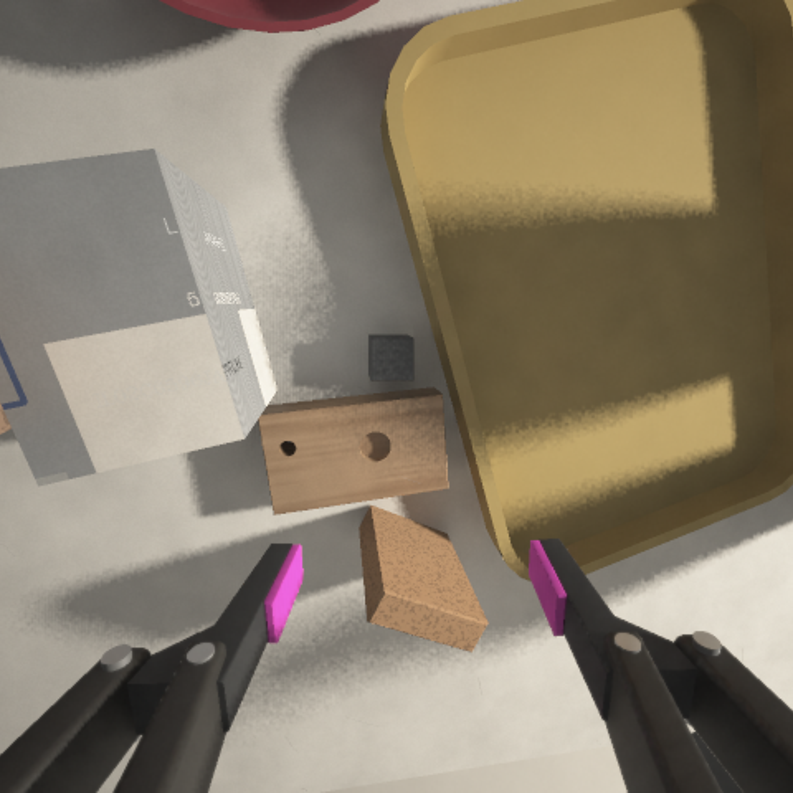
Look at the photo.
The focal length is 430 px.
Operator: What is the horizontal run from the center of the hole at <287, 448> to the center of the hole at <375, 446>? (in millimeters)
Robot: 39 mm.
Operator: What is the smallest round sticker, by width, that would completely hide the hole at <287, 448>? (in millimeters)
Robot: 7 mm.
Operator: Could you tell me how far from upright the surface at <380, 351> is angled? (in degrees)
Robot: 89°.
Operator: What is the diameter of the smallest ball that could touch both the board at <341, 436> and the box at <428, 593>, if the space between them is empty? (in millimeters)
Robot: 11 mm.
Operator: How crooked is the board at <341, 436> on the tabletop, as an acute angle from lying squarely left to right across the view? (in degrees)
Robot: 5°.
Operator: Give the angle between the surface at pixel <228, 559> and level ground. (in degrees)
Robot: 0°.
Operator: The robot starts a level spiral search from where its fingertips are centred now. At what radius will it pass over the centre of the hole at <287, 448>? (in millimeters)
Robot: 44 mm.
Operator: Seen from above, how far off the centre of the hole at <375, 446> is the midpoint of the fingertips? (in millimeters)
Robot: 6 mm.
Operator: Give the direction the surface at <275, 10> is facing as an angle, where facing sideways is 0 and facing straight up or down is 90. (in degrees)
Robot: 44°.
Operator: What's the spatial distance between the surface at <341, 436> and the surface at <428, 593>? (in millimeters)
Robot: 77 mm.
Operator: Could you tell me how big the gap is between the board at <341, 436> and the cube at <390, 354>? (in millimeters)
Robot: 8 mm.
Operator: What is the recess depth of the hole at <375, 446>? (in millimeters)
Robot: 5 mm.
